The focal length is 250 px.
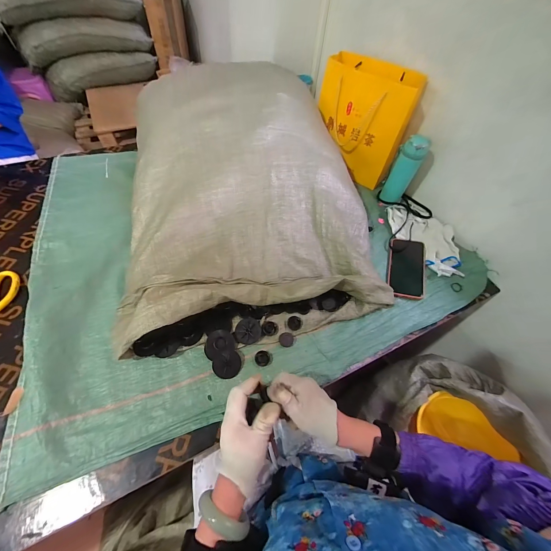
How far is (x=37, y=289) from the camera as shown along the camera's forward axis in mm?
505

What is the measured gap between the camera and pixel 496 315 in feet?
2.388

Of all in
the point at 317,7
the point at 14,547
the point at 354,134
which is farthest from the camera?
the point at 317,7

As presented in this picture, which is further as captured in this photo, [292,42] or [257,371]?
[292,42]

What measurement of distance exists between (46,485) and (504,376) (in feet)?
3.032

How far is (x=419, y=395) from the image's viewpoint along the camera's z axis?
1.716ft

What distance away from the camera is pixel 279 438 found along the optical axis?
51.2 cm

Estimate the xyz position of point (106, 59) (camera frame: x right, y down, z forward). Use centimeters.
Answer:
(-118.4, -150.7, 177.2)

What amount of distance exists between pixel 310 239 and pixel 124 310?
397 mm

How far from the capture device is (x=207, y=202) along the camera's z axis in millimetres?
538

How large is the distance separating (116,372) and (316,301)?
1.315 feet

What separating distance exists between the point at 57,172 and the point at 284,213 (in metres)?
0.675

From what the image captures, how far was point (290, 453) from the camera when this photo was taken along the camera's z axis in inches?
18.74

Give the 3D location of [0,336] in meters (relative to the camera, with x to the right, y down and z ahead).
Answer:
(-0.512, 0.114, 0.472)

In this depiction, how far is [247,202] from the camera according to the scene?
1.788 feet

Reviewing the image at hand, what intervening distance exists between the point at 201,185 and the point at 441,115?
1.894 feet

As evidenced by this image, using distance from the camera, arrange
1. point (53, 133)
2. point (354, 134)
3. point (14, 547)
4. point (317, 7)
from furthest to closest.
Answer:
point (53, 133) > point (317, 7) > point (354, 134) > point (14, 547)

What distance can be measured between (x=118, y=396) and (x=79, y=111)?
2.317 meters

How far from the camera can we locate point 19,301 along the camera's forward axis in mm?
510

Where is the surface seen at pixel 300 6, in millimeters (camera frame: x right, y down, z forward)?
(76, -827, 779)

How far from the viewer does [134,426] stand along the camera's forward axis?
1.343 ft

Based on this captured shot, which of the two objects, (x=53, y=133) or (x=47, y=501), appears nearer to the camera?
(x=47, y=501)

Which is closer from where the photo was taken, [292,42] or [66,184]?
[66,184]
